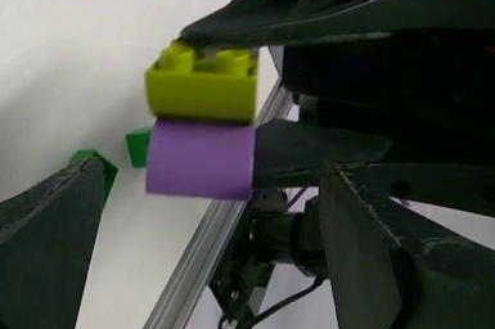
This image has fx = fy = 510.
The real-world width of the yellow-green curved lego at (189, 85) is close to 19mm.
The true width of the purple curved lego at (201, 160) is 23mm.
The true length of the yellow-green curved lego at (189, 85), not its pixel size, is 33mm.
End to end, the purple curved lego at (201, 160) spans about 32mm.
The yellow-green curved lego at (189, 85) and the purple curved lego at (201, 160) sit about 23mm from each other.
